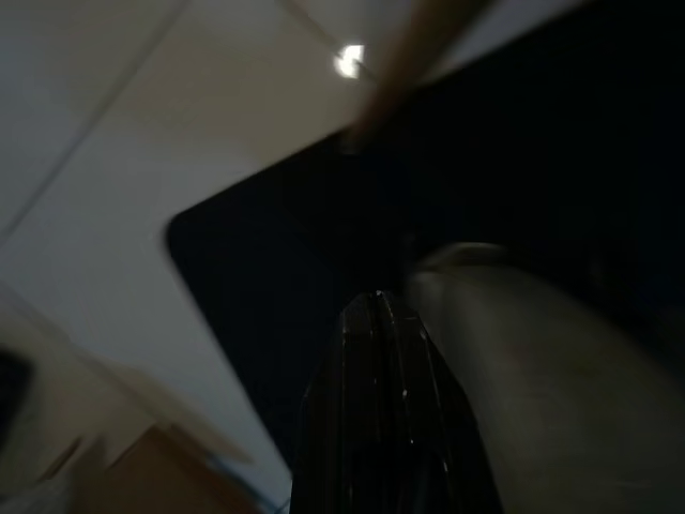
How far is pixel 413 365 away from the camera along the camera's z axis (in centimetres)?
7.5

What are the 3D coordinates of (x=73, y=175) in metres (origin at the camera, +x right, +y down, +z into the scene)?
(-0.381, -0.115, 0.585)

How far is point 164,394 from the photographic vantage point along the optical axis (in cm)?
62.0

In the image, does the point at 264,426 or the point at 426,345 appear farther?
the point at 264,426

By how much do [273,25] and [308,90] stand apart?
9.6cm

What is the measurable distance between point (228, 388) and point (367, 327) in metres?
0.592

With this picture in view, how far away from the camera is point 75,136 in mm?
583

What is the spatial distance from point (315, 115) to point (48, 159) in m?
0.384

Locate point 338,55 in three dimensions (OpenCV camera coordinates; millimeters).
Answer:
(-6, -269, 558)

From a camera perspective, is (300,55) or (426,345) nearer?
(426,345)

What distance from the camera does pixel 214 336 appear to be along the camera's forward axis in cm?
60.6

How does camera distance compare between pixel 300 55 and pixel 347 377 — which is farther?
pixel 300 55

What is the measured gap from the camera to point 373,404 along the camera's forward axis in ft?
0.229

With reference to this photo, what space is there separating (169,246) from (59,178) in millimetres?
183

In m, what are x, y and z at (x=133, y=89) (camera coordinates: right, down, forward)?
(-0.288, -0.229, 0.569)

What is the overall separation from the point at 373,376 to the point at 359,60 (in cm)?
56.1

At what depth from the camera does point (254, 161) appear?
1.899 feet

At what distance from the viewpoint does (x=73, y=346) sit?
60.9 cm

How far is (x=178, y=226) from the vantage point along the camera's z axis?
0.586 meters

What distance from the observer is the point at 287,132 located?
22.54 inches

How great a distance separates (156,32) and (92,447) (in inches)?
23.95
